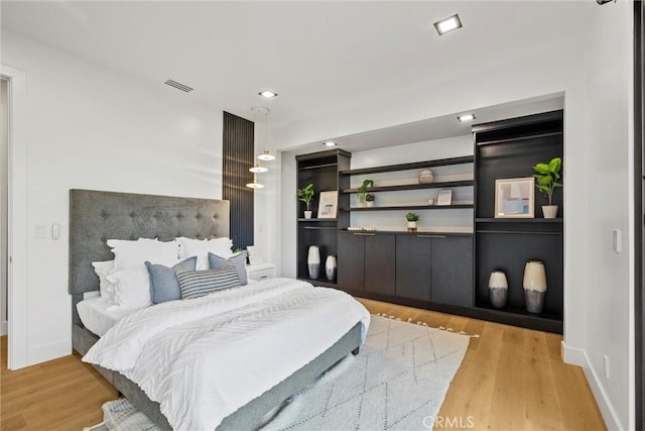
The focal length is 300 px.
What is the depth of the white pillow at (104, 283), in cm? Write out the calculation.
Edges: (103, 261), (107, 302)
Real size ≈ 37.0 cm
Size in the image = √((107 - 103)² + (302 - 261)²) = 41 px
Distance from the camera = focal length × real size / size in the image = 300 × 37.0 / 41 = 270.7 cm
